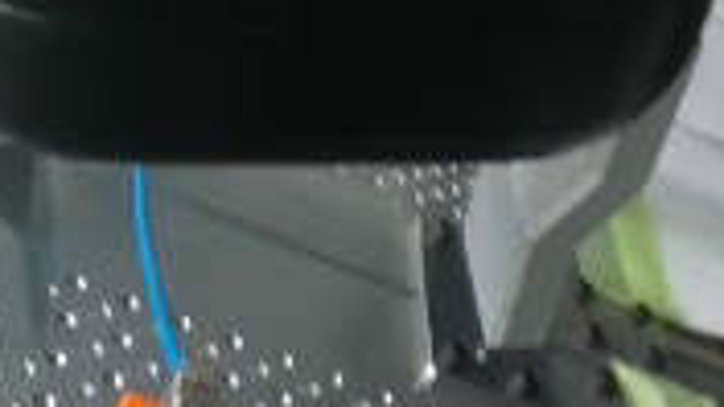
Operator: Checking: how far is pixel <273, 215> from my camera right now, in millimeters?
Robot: 512
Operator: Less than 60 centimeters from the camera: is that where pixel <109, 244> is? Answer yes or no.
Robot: Yes
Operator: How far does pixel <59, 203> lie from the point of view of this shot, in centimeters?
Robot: 45.2
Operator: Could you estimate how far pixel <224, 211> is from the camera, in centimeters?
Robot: 49.7
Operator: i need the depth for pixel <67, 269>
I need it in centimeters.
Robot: 42.7
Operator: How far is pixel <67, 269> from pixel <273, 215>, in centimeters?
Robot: 10.9
